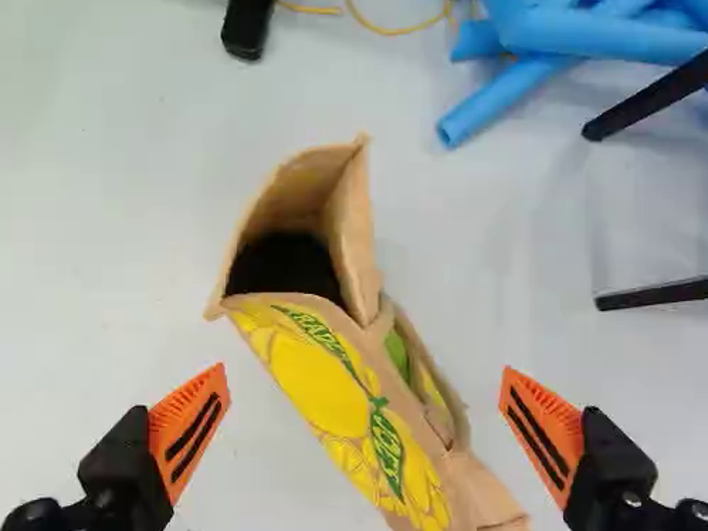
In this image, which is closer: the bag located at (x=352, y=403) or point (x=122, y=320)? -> The bag located at (x=352, y=403)
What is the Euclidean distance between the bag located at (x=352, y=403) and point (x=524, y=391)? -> Approx. 0.286 m
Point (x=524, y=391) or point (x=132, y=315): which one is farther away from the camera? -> Point (x=132, y=315)
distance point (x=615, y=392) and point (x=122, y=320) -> Approx. 0.905 m
